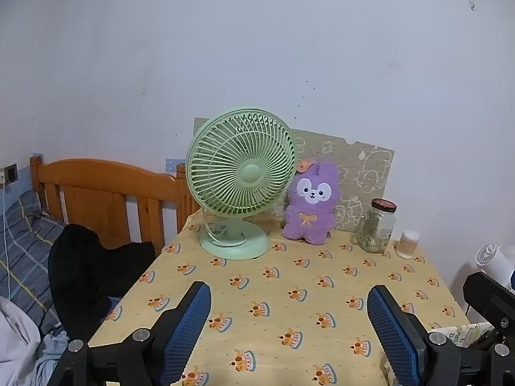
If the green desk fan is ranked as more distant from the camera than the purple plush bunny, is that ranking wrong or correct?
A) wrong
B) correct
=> A)
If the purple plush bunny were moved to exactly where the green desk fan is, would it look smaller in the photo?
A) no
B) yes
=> A)
